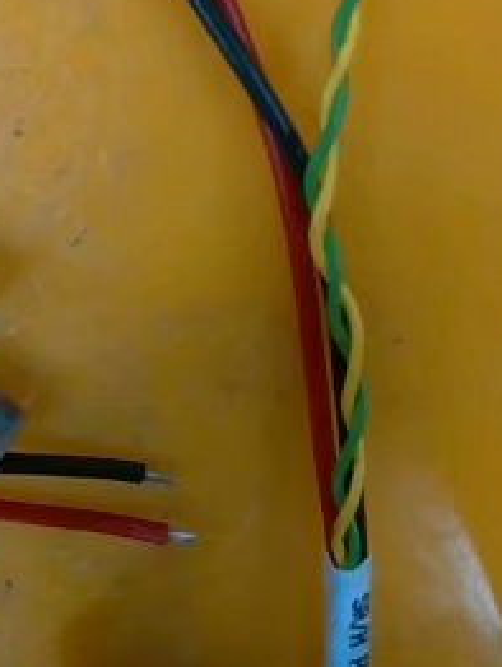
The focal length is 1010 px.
distance camera to the point at column 342, row 444:
0.09 meters.
distance to the point at column 480, row 663 minus distance to the point at column 304, row 159:
0.03 meters.
sensor-to-point at column 197, row 146 distance:
0.08 meters.
the point at column 480, row 663–the point at column 304, row 159 distance:
0.06 meters.
the point at column 44, row 604 z-depth:
0.11 meters.
